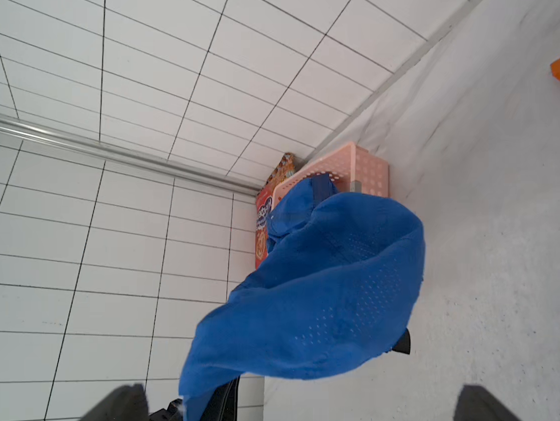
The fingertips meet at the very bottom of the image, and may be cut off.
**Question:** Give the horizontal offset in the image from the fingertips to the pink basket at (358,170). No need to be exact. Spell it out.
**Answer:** right eight centimetres

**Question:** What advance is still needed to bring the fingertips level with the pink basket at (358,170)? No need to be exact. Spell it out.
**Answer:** forty-one centimetres

